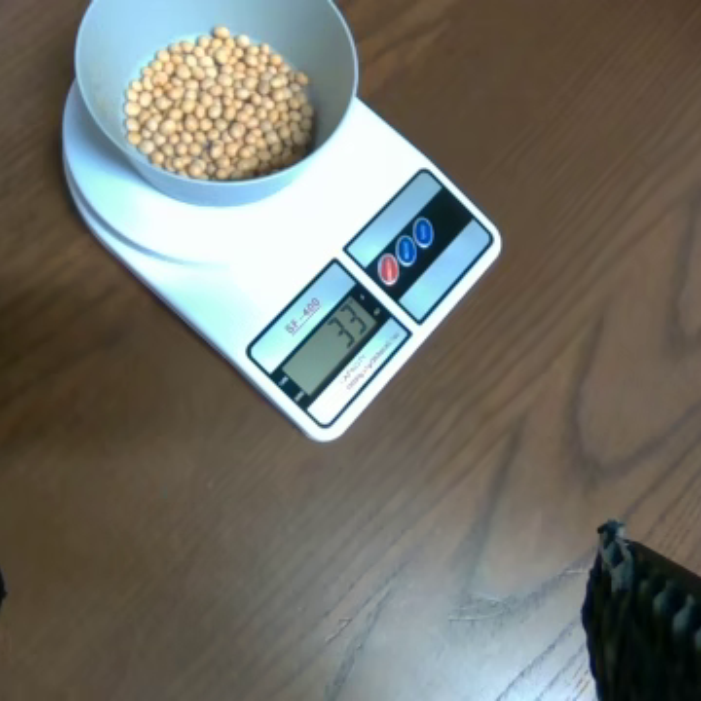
> How far must the end effector travel sideways and vertically to aim directly at the bowl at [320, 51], in metres? No need to be exact.
0.01 to the right, 0.07 up
> whats the distance gripper tips -> the white digital scale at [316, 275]
(in metres) No need to be exact. Digits only.
0.23
> how far away is the bowl from the camera in this shot
(in metres) No need to be exact. Digits only.
0.30
